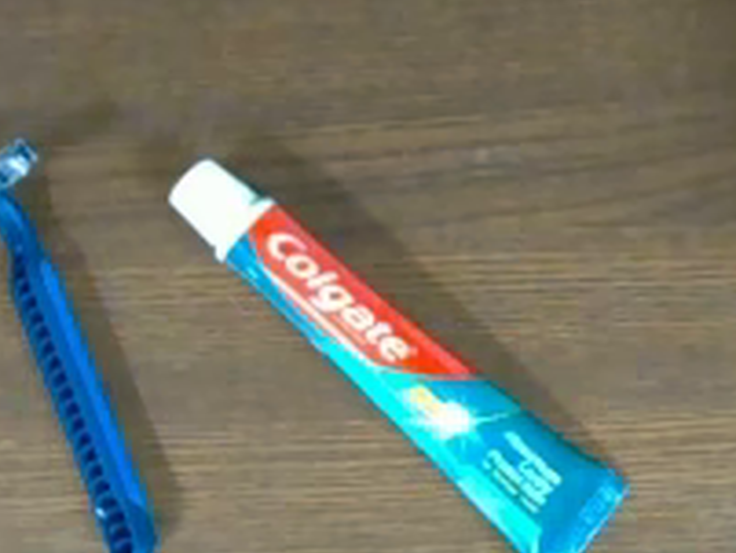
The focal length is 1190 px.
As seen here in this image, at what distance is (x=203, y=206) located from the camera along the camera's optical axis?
0.32 m

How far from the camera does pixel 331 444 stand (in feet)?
1.08

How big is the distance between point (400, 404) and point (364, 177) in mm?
67

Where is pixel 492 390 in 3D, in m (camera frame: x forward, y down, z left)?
(0.318, 0.030, -0.034)

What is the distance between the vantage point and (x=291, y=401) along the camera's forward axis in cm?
33.3

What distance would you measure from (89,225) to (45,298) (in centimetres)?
2.4

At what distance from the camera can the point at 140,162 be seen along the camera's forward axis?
34.4 cm

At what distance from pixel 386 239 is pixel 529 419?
0.210 ft

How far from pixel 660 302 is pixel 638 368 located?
0.064 ft

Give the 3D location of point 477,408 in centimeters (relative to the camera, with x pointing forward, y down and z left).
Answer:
(31.5, 3.5, -3.0)

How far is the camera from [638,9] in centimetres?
33.9

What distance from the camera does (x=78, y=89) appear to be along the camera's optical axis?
1.141 feet

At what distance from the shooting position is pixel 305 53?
13.55 inches

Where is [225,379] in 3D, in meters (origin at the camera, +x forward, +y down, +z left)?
(0.335, 0.028, 0.038)

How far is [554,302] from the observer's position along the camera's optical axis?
13.02 inches

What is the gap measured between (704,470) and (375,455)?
3.57 inches

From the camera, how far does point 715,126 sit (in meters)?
0.33

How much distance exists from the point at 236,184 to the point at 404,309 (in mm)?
57
